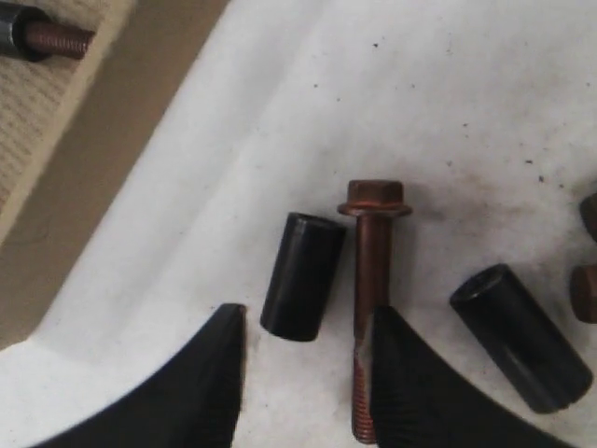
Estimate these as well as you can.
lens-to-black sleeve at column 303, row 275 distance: 5.0 in
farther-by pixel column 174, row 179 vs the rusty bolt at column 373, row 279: 1.0 in
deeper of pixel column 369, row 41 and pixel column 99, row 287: pixel column 99, row 287
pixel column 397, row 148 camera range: 5.2 in
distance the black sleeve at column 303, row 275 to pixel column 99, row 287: 3.1 in
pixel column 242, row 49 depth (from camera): 5.6 in
